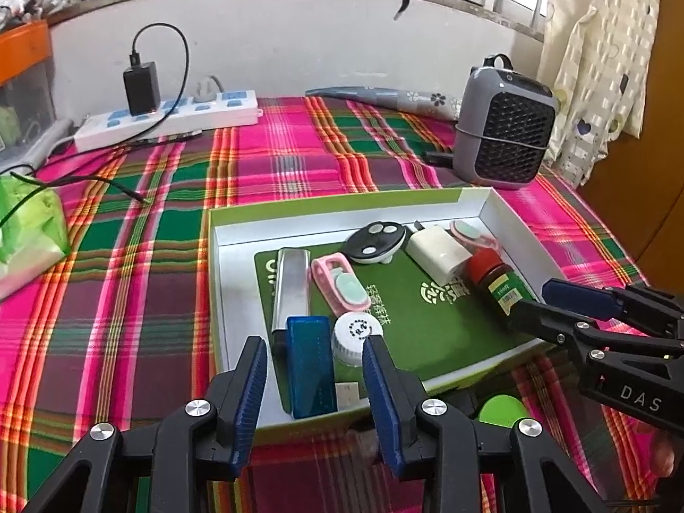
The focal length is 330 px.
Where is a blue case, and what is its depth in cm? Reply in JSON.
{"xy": [308, 334], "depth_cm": 16.2}
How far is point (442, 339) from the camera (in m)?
0.19
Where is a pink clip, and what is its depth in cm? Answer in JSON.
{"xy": [319, 270], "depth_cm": 20.3}
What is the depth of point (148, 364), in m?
0.17
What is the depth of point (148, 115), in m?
0.36
